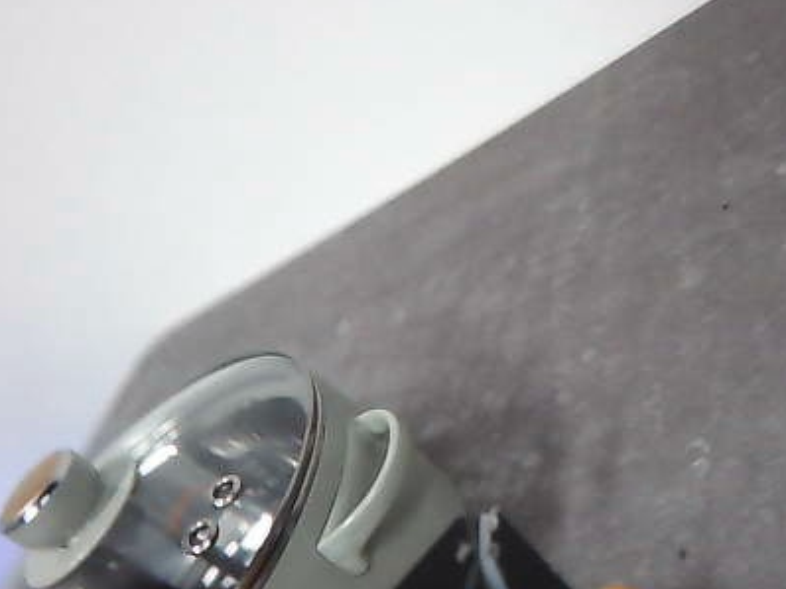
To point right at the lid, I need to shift 17.3 centimeters to the left and 19.6 centimeters down.
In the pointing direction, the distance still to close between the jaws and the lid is 30.5 centimeters.
